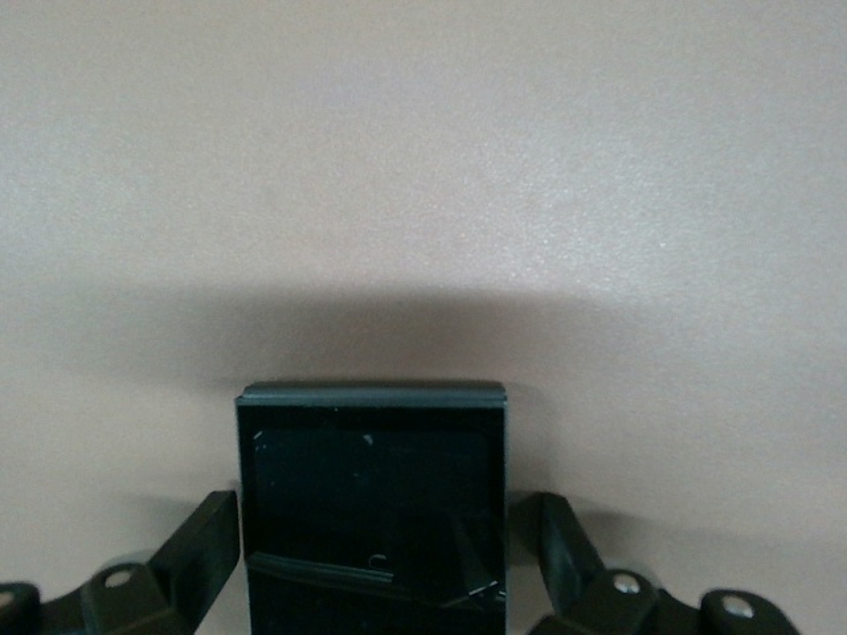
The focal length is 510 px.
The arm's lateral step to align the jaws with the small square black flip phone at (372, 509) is 0.4cm left.
